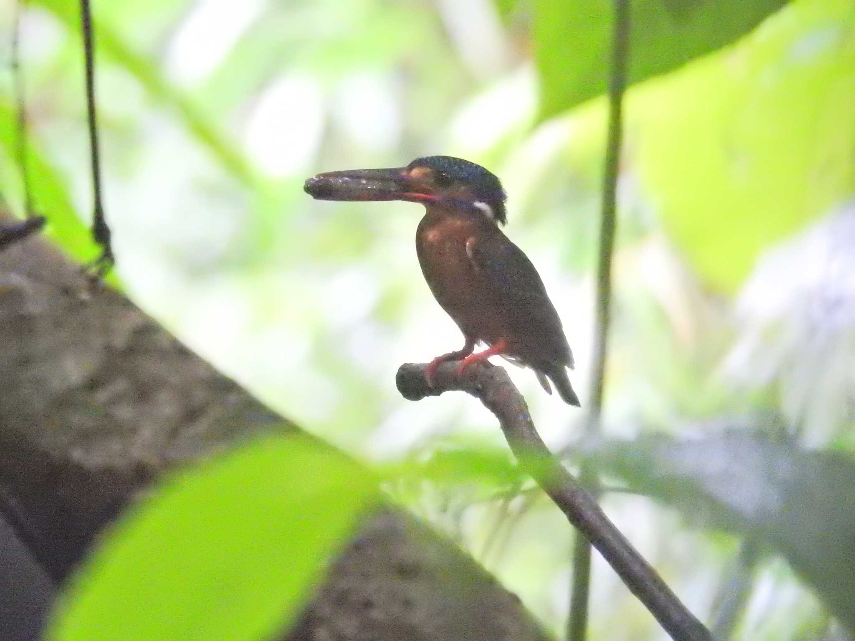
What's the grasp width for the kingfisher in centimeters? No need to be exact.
6 cm
